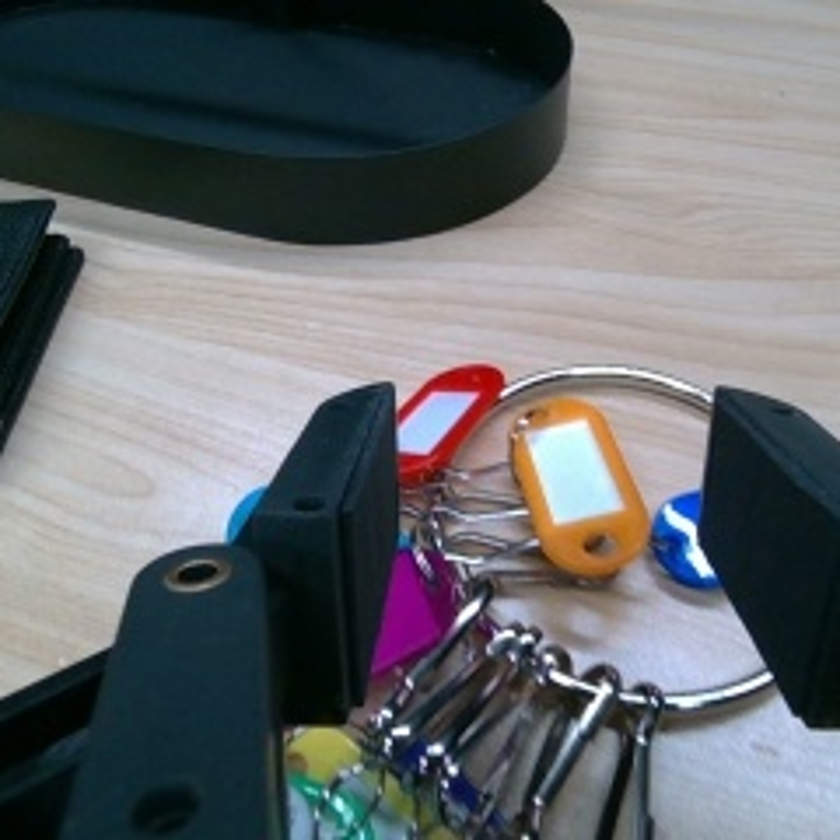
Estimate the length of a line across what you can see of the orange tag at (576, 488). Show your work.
True size ≈ 2.1 cm
Edge pixels: (529, 507), (624, 470)
Size in pixels = √((624 - 529)² + (507 - 470)²) = 102 px
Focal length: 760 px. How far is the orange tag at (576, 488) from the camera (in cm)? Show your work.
Depth = focal length · true size / size in pixels = 760 · 2.1 / 102 = 15.6 cm
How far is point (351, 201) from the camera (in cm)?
22.5
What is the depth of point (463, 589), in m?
0.141
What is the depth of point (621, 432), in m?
0.186
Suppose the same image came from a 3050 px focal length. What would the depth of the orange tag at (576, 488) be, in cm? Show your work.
Depth = focal length · true size / size in pixels = 3050 · 2.1 / 102 = 62.8 cm
